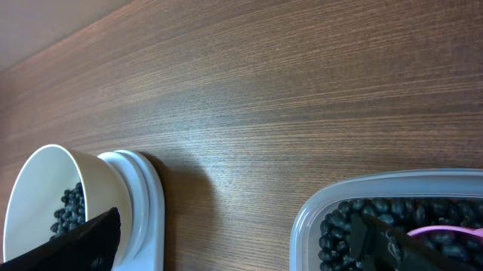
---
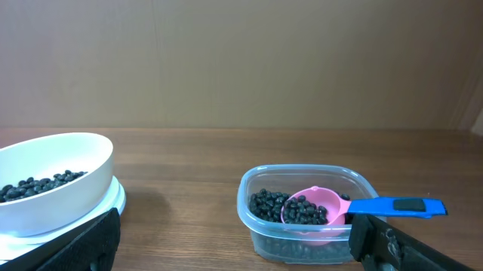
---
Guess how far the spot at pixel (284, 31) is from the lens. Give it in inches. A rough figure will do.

21 in

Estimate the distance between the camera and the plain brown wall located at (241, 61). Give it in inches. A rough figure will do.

22 in

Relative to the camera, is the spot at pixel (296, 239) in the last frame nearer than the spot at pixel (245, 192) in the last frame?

yes

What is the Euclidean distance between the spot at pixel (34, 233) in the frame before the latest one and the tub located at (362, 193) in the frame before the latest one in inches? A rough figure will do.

15 in

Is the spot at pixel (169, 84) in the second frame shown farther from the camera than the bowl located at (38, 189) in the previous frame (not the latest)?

yes

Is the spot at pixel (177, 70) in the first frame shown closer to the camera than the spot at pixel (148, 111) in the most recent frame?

yes

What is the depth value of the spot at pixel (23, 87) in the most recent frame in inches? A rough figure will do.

25 in

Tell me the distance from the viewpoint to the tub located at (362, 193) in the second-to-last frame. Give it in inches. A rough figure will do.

6 in

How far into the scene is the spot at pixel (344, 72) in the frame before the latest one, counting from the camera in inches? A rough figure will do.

9 in

